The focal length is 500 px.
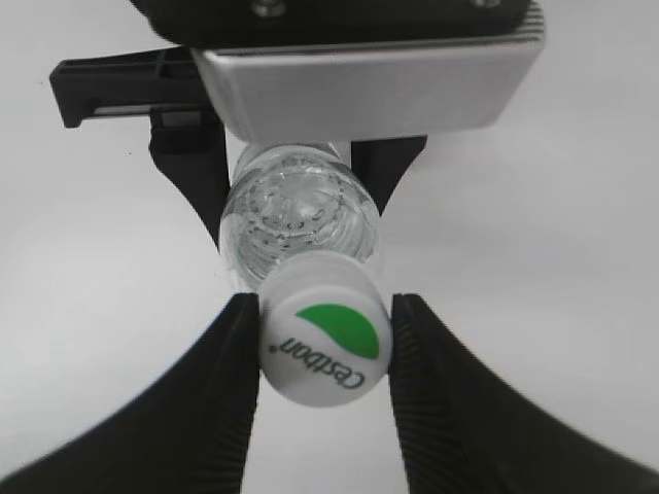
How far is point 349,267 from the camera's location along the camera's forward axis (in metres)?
0.120

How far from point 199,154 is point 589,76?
0.690ft

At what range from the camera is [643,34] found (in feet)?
0.864

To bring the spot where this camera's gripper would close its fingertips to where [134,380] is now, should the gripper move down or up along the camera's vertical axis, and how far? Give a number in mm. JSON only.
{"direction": "down", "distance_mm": 63}

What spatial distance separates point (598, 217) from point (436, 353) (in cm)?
24.4

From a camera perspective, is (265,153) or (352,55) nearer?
(352,55)

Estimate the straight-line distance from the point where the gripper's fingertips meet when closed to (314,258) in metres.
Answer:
0.018

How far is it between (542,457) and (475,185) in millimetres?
231

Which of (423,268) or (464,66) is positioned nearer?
(464,66)

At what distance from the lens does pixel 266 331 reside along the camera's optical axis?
11.0cm

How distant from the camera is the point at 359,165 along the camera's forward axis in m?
0.204

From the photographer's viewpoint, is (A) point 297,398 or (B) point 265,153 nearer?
(A) point 297,398

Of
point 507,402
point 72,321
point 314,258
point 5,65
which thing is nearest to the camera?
point 507,402

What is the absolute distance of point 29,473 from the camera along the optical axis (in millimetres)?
59

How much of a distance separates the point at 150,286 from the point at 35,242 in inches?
2.45

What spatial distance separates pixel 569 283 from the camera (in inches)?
11.93

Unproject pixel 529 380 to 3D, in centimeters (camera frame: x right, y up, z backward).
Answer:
(12.5, -9.6, -32.1)

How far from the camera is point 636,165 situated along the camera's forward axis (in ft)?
0.933

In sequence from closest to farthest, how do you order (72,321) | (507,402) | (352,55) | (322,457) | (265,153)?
(507,402), (352,55), (265,153), (72,321), (322,457)

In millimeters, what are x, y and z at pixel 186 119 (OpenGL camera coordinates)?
(-52, 39, -182)

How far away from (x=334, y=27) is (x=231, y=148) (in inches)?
6.76

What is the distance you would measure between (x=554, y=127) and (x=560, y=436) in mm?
241

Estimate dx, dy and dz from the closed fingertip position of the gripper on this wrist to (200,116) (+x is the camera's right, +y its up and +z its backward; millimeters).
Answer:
(-46, 66, -61)

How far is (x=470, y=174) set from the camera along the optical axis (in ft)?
0.912

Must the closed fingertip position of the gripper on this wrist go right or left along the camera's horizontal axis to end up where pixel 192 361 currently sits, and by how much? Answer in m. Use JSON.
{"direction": "left", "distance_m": 0.023}

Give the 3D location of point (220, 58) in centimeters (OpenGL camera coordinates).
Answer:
(-2.1, 3.2, -9.4)

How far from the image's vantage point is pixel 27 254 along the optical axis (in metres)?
0.270
